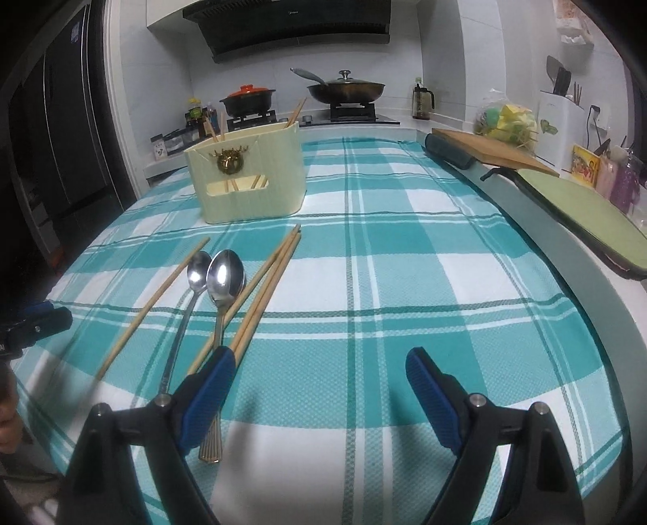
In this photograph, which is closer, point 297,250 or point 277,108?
point 297,250

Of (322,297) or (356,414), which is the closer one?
(356,414)

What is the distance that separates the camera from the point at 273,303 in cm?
22.0

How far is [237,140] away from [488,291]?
1.094 feet

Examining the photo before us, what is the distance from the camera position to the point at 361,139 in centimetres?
69.0

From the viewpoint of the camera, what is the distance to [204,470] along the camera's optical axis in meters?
0.109

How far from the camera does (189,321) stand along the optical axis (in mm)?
210

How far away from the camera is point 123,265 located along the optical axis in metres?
0.304

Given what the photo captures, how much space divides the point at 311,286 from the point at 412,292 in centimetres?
9.3

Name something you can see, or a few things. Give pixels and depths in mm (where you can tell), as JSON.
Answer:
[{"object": "lidded wok", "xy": [344, 91], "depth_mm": 727}, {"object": "wooden cutting board", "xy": [493, 152], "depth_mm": 341}, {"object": "cream utensil holder", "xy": [247, 176], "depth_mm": 302}, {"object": "green mat", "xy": [586, 214]}, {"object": "single chopstick", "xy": [153, 299], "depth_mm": 232}]

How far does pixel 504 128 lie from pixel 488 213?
20.60 inches

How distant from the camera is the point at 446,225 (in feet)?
0.956

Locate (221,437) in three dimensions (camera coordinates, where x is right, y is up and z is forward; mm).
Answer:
(-64, -103, 129)

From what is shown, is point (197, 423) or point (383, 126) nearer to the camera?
point (197, 423)

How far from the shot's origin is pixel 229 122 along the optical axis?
2.819ft

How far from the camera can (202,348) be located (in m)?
0.187

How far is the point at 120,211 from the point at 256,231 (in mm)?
945

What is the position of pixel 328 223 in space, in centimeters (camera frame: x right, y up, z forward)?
(1.2, 7.2, 31.7)
